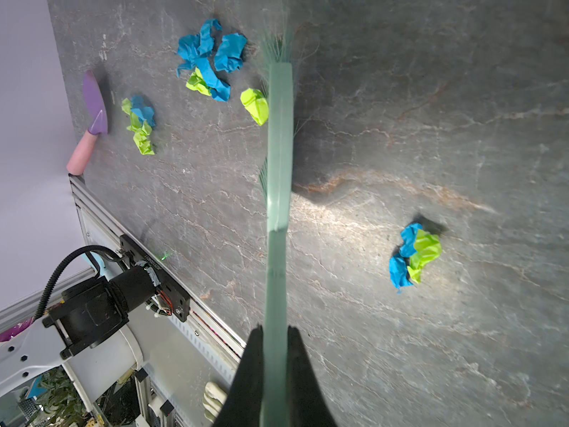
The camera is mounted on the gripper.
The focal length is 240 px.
<question>Is the surface at column 213, row 59 less than 0.1 meters from the camera?
(A) Yes (B) No</question>
<answer>B</answer>
<question>Estimate the distance between the camera and the surface at column 196, row 70.
(A) 0.392 meters (B) 0.212 meters</question>
<answer>B</answer>
<question>How much distance separates the camera from the surface at column 139, row 262?
(A) 0.434 meters (B) 0.264 meters (C) 1.167 meters (D) 0.711 meters</question>
<answer>A</answer>
<question>What's the distance between the surface at column 196, row 70 and the surface at column 233, row 256?
(A) 0.194 meters (B) 0.354 meters</question>
<answer>A</answer>
<question>Depth-wise, how much farther is the surface at column 162, row 364 than the surface at column 224, row 229?
(A) 0.157 meters (B) 0.317 meters (C) 1.305 meters (D) 0.643 meters</question>
<answer>B</answer>
<question>The surface at column 162, row 364 and the surface at column 139, row 262: distance?
(A) 0.195 meters (B) 0.328 meters</question>
<answer>B</answer>
<question>How far is the surface at column 196, row 13 from where the picture was taken?
(A) 0.208 meters (B) 0.112 meters (C) 0.061 meters</question>
<answer>A</answer>
